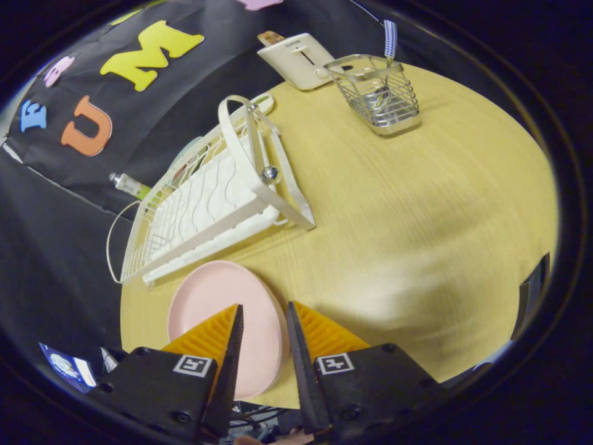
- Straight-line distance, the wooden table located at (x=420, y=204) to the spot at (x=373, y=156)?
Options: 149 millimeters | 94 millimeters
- 94 millimeters
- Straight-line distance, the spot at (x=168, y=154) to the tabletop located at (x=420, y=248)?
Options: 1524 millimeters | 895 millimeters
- 895 millimeters
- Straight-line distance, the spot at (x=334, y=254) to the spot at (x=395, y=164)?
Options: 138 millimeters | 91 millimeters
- 138 millimeters
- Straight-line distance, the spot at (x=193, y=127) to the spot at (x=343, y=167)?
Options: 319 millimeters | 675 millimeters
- 675 millimeters
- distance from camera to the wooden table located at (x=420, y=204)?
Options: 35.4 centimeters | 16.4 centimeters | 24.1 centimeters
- 16.4 centimeters
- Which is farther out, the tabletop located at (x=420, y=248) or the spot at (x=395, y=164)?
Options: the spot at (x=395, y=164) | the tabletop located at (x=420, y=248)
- the spot at (x=395, y=164)
